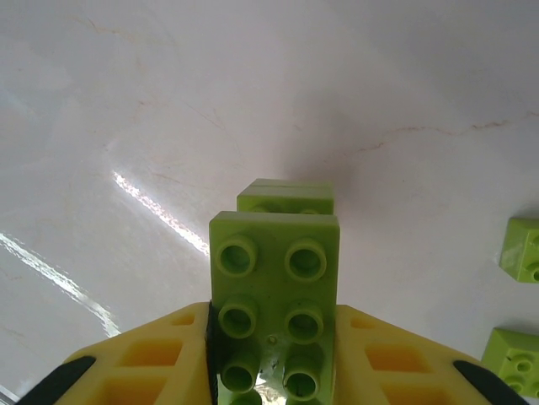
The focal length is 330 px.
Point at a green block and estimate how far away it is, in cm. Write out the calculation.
Position in the image: (519, 261)
Edges: (519, 218), (519, 281)
Span in the image = 281 - 218 = 63 px
Actual span ≈ 3.5 cm
Depth = focal length · actual span / span in the image = 330 · 3.5 / 63 = 18.3 cm
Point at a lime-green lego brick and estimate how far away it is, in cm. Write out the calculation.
Position in the image: (274, 261)
Edges: (268, 389), (275, 213)
Span in the image = √((275 - 268)² + (389 - 213)²) = 176 px
Actual span ≈ 4.6 cm
Depth = focal length · actual span / span in the image = 330 · 4.6 / 176 = 8.6 cm
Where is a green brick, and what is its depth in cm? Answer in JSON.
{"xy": [266, 196], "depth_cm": 11.1}
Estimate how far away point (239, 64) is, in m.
0.187
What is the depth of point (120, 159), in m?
0.213
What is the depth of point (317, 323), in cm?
7.7
